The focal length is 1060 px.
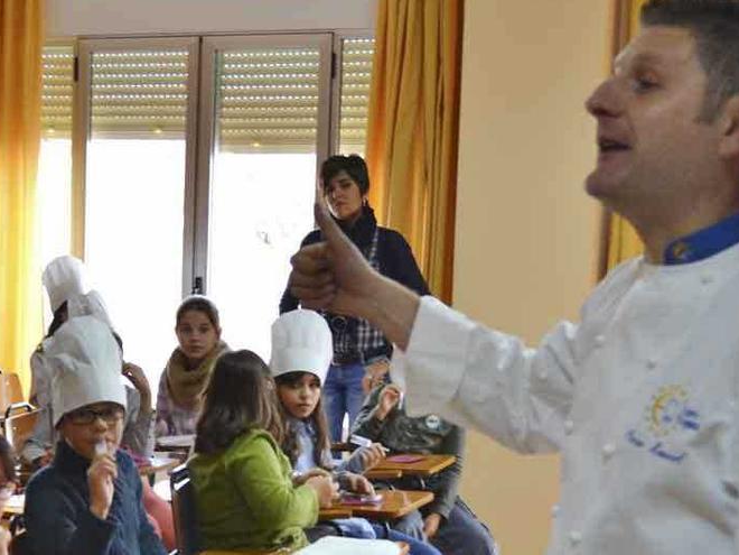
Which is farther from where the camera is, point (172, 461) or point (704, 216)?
point (172, 461)

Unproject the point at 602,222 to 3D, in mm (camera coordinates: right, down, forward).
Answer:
(1010, -237, 4574)

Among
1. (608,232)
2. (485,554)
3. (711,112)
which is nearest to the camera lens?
(711,112)

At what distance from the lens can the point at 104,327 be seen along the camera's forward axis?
120 inches

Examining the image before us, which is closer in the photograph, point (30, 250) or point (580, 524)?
point (580, 524)

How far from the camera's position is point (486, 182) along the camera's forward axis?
4.68 m

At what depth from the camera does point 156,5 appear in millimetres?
5854

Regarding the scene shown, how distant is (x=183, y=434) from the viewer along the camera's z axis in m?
4.47

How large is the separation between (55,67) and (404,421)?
3459 millimetres

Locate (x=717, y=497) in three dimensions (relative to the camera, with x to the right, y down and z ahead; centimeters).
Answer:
(32, 20, 96)

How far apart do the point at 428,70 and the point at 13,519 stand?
2975 millimetres

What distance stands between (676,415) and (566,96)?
3.69 m

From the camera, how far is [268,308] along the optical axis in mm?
5855

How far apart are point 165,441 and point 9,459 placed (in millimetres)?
1913

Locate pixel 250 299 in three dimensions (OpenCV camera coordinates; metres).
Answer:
(-0.66, 0.12, 5.88)

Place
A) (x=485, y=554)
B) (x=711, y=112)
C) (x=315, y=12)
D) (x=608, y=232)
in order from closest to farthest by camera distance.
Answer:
(x=711, y=112), (x=485, y=554), (x=608, y=232), (x=315, y=12)

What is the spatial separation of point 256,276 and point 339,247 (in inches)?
180

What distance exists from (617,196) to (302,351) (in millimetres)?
2559

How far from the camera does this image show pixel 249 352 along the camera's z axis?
9.90 feet

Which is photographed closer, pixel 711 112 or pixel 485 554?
pixel 711 112

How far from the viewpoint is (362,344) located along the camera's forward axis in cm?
431

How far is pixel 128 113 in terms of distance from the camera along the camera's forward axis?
6.02m

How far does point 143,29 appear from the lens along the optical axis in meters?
5.88
